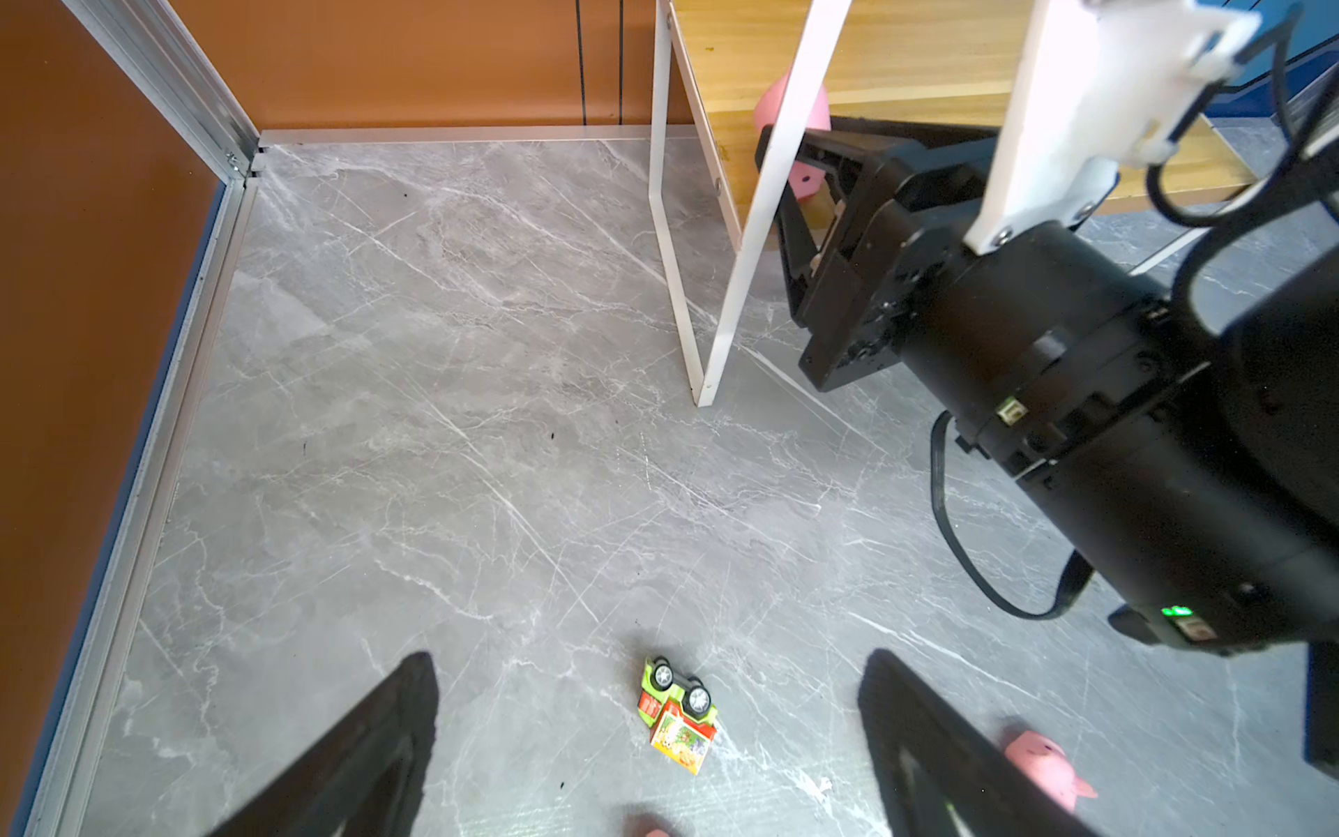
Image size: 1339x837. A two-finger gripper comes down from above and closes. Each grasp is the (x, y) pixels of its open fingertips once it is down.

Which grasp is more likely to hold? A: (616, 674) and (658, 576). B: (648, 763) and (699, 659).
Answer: B

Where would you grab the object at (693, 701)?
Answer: [[648, 764], [692, 655]]

